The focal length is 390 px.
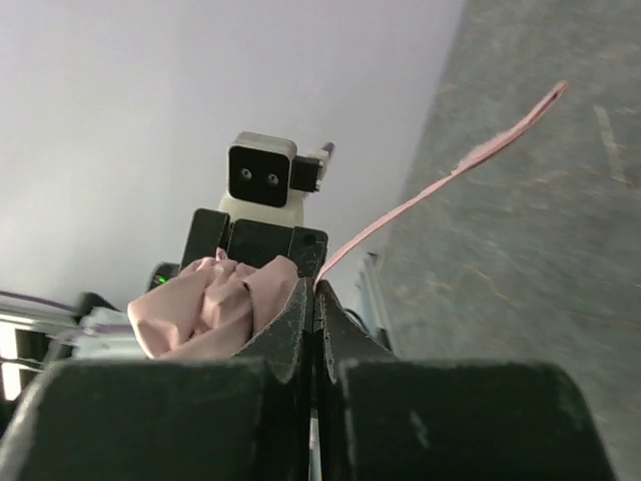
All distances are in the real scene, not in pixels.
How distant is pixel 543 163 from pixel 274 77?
44.9cm

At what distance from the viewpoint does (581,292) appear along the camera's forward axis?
23.7 cm

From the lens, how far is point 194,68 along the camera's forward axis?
1.997 ft

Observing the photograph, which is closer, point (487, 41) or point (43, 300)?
point (487, 41)

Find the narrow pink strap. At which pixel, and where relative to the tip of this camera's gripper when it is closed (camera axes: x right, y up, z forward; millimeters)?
(442,180), offset (144, 88, 302)

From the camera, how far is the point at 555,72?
1.001ft

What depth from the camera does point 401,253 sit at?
1.907 feet

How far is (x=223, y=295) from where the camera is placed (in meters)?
0.15

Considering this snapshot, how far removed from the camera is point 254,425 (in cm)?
3.3

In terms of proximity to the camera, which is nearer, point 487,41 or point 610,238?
point 610,238

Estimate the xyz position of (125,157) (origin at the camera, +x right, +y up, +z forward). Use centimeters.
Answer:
(-32.9, 14.3, 66.4)

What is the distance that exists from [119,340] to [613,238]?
0.43 meters

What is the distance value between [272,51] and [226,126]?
139mm

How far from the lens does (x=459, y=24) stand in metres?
0.53

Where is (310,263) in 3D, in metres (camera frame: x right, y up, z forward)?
(-0.005, -0.012, 0.227)

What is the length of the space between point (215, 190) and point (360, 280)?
0.33m

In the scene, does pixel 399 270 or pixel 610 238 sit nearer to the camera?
pixel 610 238

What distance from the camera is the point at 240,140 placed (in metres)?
0.25
